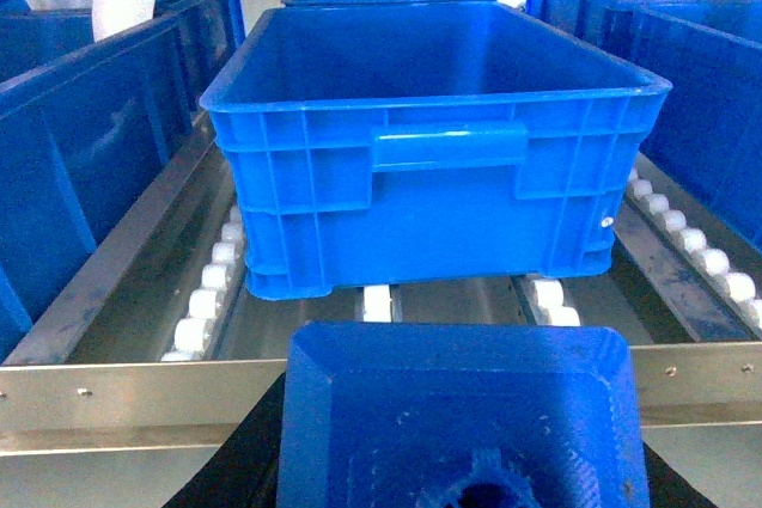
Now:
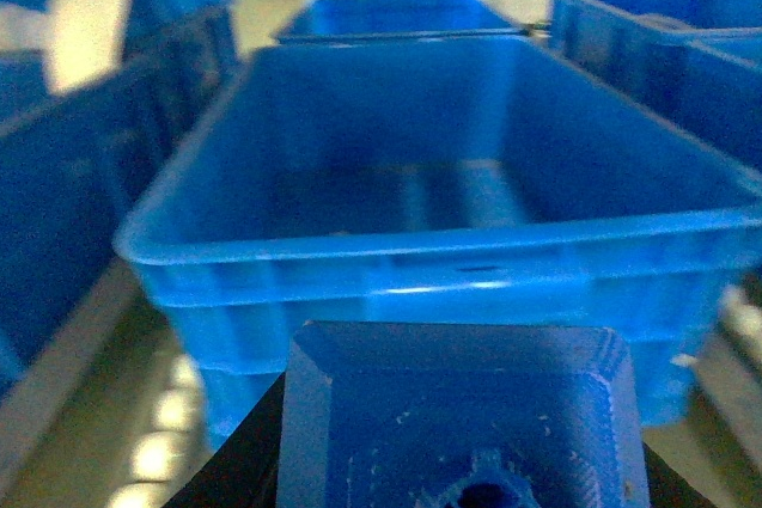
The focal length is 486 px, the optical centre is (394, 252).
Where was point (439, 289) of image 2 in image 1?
[421, 136]
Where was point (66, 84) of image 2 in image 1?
[108, 35]
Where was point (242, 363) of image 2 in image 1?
[282, 205]
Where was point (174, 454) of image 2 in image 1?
[217, 306]
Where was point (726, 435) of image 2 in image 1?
[641, 280]
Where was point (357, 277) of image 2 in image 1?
[365, 129]
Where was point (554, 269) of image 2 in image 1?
[503, 125]
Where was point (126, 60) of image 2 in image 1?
[157, 17]
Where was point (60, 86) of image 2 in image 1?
[105, 35]
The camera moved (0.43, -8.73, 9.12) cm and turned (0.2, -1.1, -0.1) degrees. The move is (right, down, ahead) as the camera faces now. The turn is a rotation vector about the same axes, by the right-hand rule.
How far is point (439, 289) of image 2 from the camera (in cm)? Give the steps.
Same point in image 1: (421, 136)
Lens distortion: small
Corrected for the turn = (421, 136) rotated by (-0.2, 1.1, 0.1) degrees = (431, 138)
Disparity in y = 138 − 289 = -151 px
Pixels from centre = 138 − 252 = -114 px
Depth = (focal length × move down − pixels from centre × move ahead) / disparity = (486 × (-8.73) − (-114) × 9.12) / (-151) = (-4242.78 − (-1039.68)) / (-151) = -3203.1 / (-151) = 21.2 cm
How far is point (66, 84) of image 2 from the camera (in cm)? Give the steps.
Same point in image 1: (108, 35)
Lens distortion: small
Corrected for the turn = (108, 35) rotated by (-0.2, 1.1, 0.1) degrees = (121, 39)
Disparity in x = 121 − 66 = 55 px
Pixels from centre = 121 − 394 = -273 px
Depth = (focal length × move right − pixels from centre × move ahead) / disparity = (486 × 0.43 − (-273) × 9.12) / 55 = (208.98 − (-2489.76)) / 55 = 2698.74 / 55 = 49.1 cm
